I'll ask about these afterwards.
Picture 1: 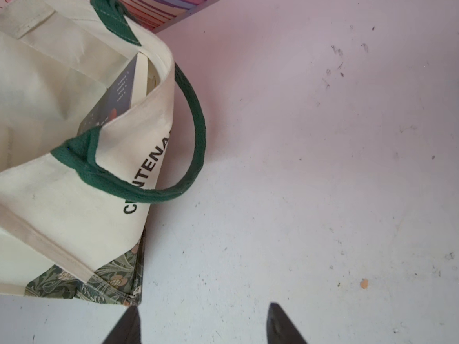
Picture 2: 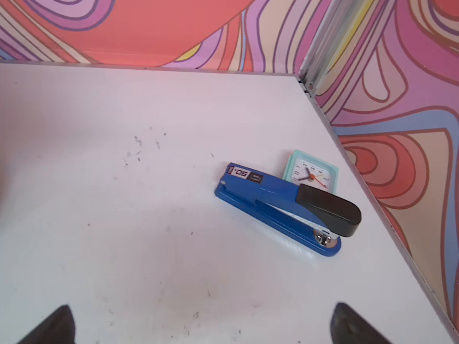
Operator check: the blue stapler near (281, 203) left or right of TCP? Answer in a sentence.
To bring the tool in line with the blue stapler near (281, 203), nudge it right.
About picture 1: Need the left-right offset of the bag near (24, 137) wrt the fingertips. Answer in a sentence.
With respect to the gripper tips, the lateral displacement of the bag near (24, 137) is 26 centimetres left.
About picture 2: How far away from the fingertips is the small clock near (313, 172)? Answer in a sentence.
Measured from the fingertips, the small clock near (313, 172) is 29 centimetres away.
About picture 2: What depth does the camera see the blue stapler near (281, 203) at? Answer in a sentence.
Seen from the camera, the blue stapler near (281, 203) lies at a depth of 28 centimetres.
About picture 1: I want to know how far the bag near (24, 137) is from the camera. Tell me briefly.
The bag near (24, 137) sits 37 centimetres from the camera.
